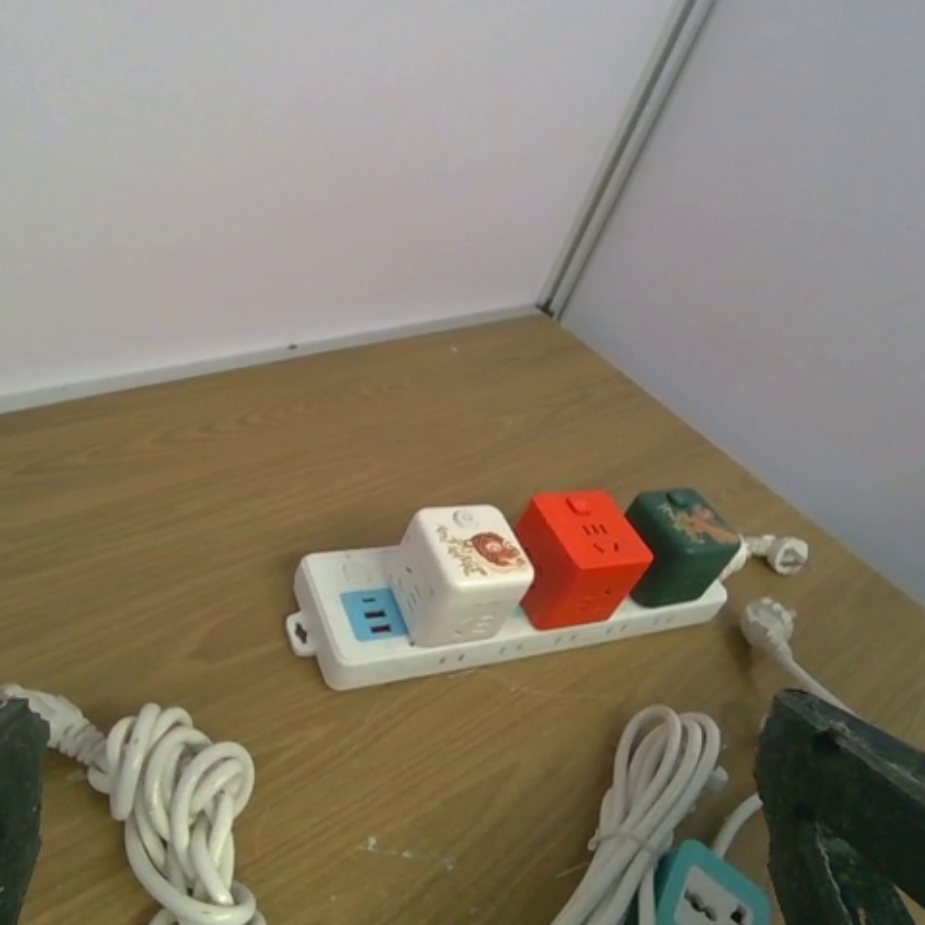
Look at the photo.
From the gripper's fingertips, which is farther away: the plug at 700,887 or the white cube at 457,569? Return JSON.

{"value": "plug"}

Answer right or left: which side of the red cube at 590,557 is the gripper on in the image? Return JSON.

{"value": "left"}

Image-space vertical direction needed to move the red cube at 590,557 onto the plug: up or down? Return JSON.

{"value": "down"}

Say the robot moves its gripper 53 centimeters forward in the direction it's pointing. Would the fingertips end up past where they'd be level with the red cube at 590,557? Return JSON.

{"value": true}

